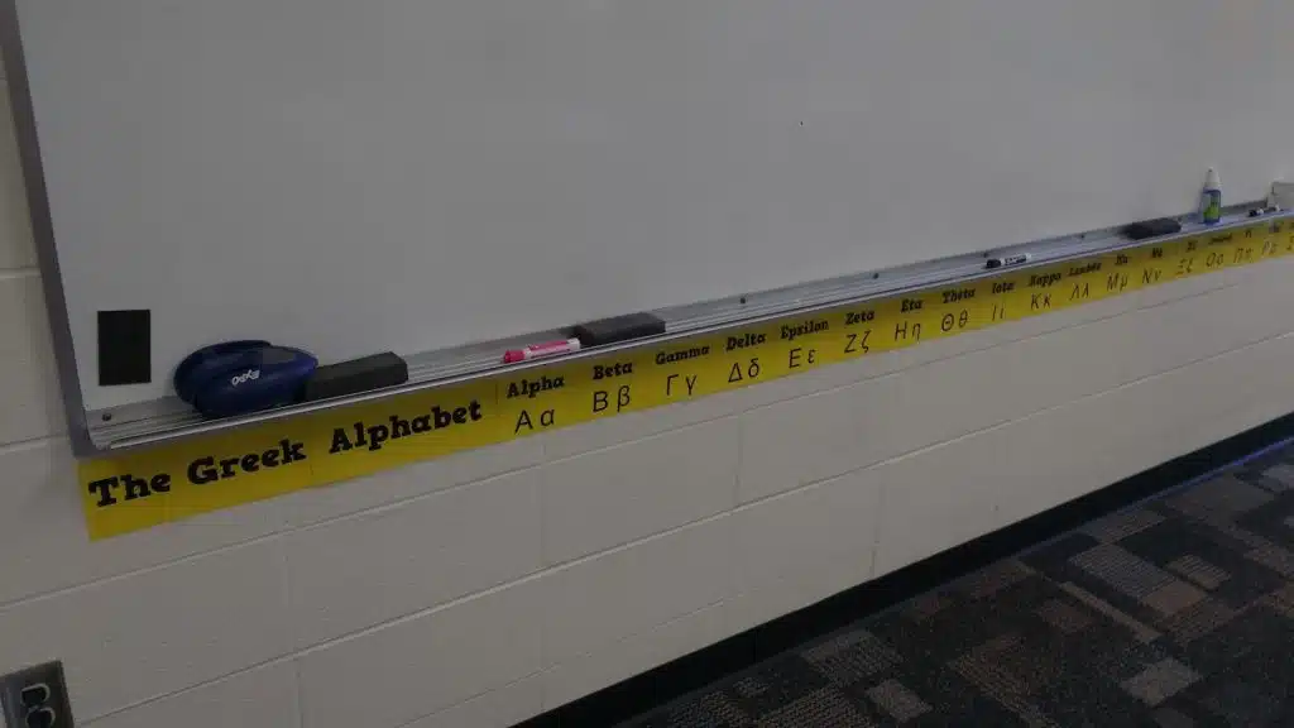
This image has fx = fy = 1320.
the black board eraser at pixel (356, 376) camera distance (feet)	5
